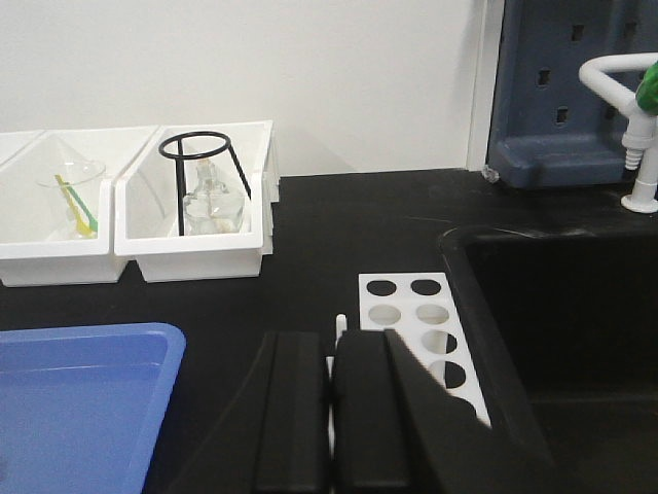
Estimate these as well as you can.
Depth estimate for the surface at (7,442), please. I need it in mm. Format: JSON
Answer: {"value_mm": 401}
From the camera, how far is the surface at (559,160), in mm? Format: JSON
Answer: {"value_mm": 687}
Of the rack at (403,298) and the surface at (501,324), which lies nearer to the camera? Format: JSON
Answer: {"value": "rack at (403,298)"}
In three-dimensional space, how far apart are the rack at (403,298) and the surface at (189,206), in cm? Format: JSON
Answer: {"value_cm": 31.1}
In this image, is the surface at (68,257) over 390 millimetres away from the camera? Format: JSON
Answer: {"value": true}
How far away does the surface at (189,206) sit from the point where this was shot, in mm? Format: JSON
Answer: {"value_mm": 588}
